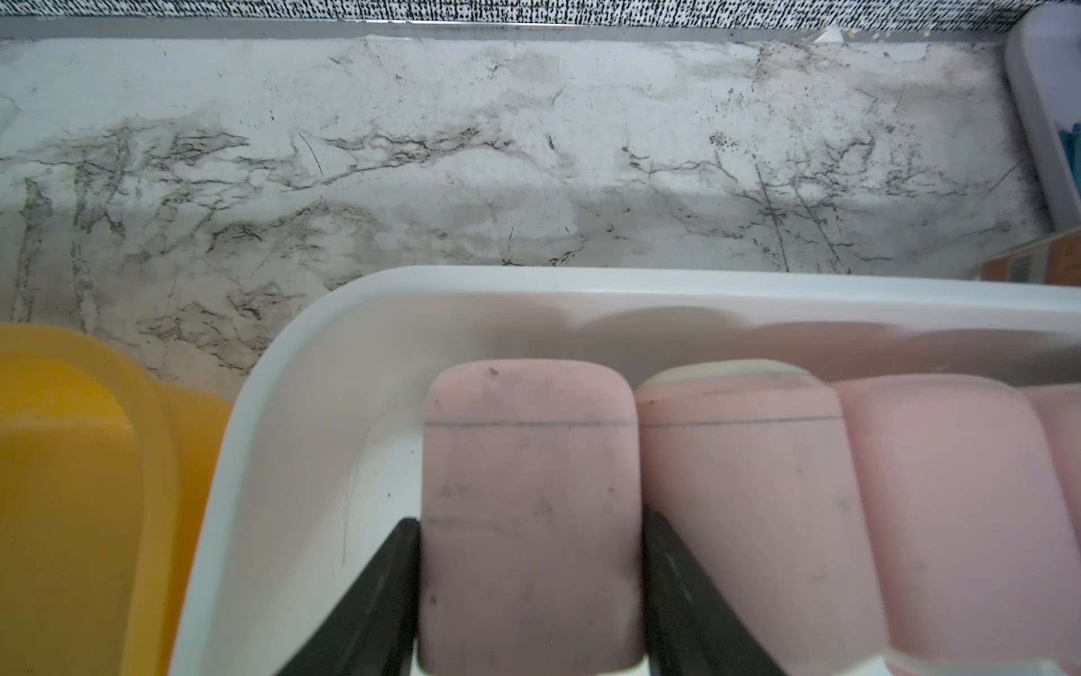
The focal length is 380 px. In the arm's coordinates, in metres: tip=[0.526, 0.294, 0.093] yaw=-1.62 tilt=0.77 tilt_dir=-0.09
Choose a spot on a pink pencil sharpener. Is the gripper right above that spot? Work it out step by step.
Pink pencil sharpener: pixel (530, 468)
Going straight down, the gripper lands at: (529, 543)
Gap right in the image ~ 0.000 m
Gap up in the image ~ 0.017 m
Image right, in the arm's axes = (cos(yaw), sin(yaw)) = (cos(-1.62), sin(-1.62)) = (-0.049, -0.999)
Image up, in the arm's axes = (-sin(yaw), cos(yaw)) = (0.999, -0.049)
Move = gap right * image right + gap up * image up = 0.000 * (-0.049, -0.999) + 0.017 * (0.999, -0.049) = (0.017, -0.001) m
Target = tip + move = (0.526, 0.294) + (0.017, -0.001) = (0.543, 0.293) m
Length of the move = sqrt(0.017**2 + (-0.001)**2) = 0.017 m
Lined up (within 0.02 m)? 0.017 < 0.02, so yes
